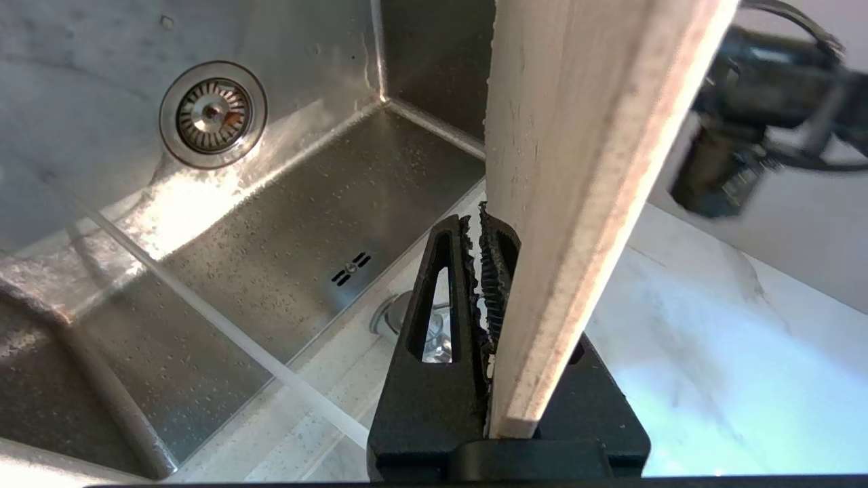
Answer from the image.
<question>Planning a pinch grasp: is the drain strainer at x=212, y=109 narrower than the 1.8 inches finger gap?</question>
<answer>No</answer>
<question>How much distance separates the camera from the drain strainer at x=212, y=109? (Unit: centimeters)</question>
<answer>45 centimeters.</answer>
